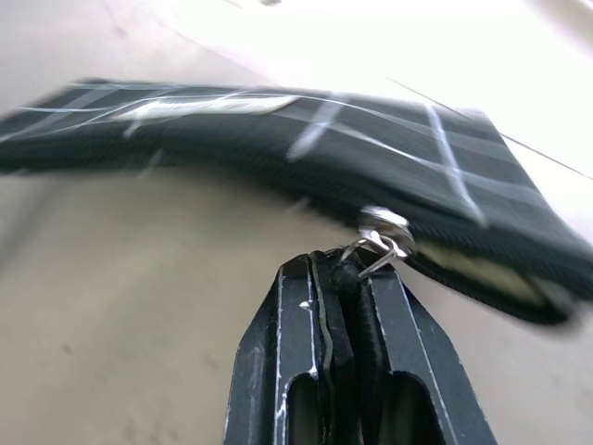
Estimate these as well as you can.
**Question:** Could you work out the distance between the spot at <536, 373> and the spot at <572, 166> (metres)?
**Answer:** Approx. 0.092 meters

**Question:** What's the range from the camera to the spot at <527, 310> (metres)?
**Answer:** Approx. 0.082 meters

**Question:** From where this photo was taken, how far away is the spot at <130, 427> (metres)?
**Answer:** Approx. 0.123 meters

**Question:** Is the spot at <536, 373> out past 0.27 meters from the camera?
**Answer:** No

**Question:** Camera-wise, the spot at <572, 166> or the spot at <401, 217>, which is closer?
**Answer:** The spot at <401, 217>

